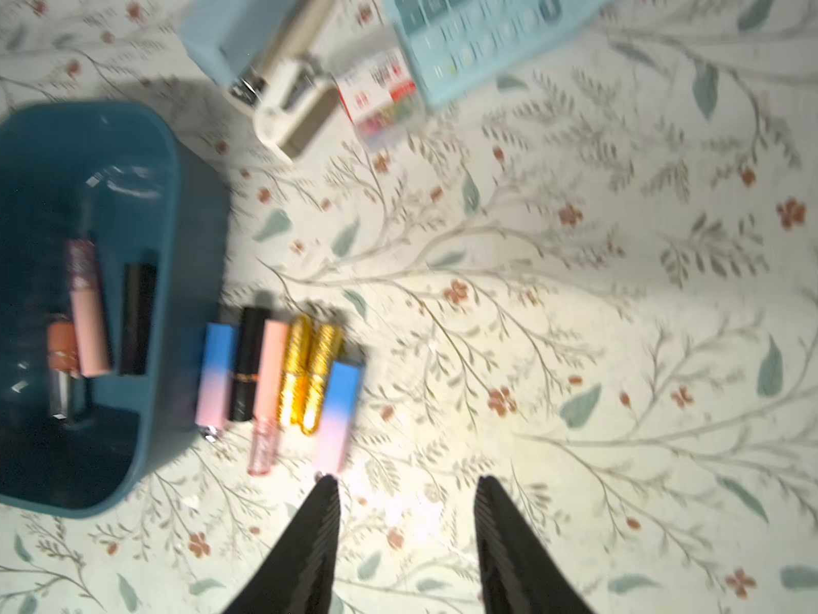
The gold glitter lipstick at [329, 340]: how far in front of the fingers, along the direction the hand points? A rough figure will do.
0.14 meters.
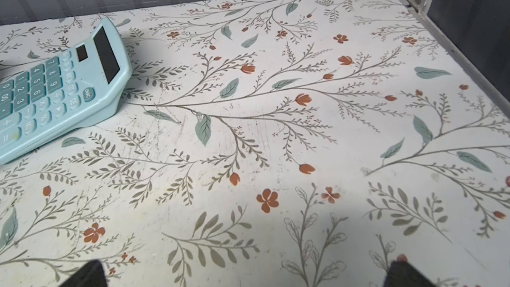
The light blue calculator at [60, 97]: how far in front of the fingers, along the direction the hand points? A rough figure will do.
0.19 meters.
